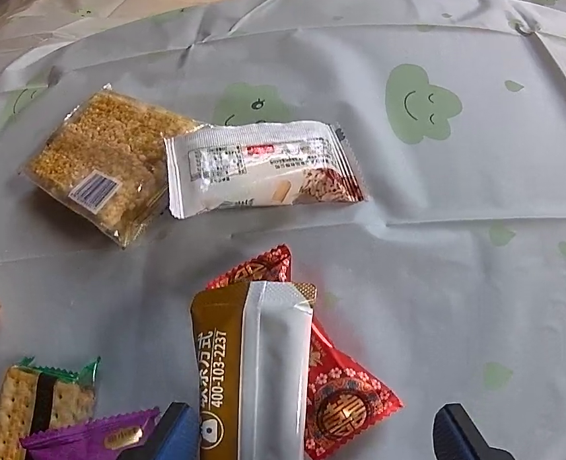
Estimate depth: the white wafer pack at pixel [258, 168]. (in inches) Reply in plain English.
Somewhere near 7.2 inches.
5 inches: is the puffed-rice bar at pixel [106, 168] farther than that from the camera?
Yes
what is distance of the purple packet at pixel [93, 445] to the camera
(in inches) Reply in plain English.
4.5 inches or so.
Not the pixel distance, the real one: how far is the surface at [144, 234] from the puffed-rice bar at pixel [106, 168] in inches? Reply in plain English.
They're about 1.6 inches apart.
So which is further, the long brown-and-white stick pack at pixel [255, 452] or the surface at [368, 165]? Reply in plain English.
The surface at [368, 165] sits farther back.
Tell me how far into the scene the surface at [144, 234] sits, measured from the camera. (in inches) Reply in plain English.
Around 7.7 inches.
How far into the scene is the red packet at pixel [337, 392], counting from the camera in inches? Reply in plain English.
5.1 inches or so.
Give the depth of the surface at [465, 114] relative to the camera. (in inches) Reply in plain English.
About 8.3 inches.
